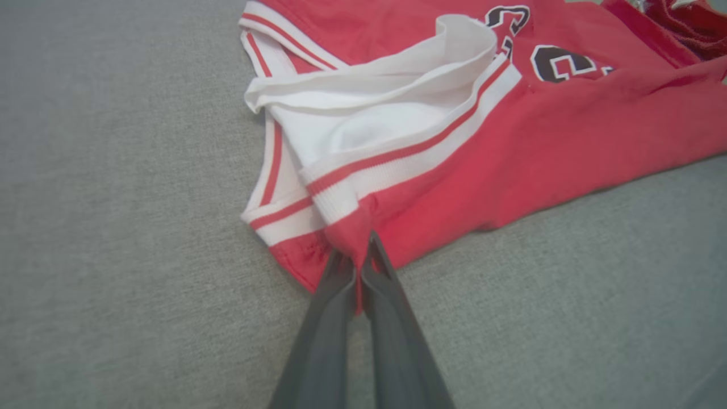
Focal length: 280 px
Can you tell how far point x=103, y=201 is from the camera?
4.2 in
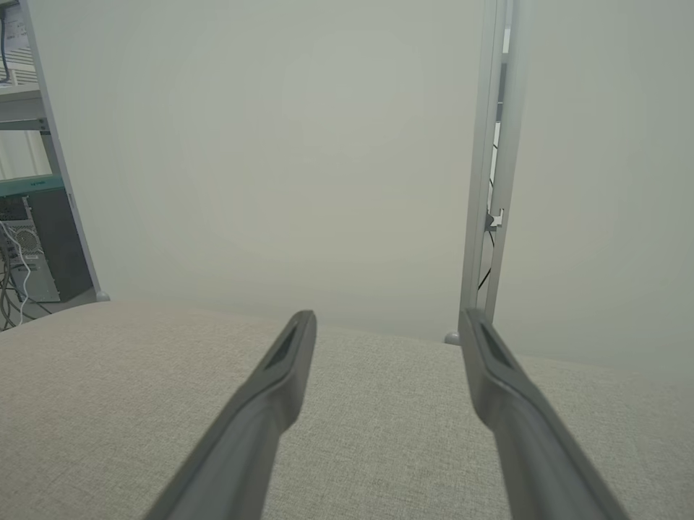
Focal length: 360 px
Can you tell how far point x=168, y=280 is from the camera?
36.4 in
